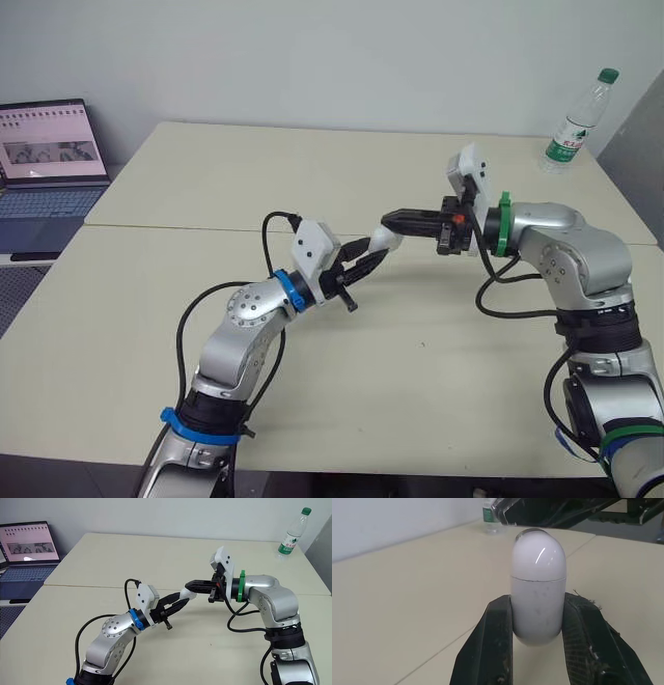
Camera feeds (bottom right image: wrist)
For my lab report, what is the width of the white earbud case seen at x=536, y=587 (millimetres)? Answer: About 19 mm.
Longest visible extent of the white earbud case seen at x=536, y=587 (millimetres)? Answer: About 42 mm.
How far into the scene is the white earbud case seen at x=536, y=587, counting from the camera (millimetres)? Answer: About 81 mm.
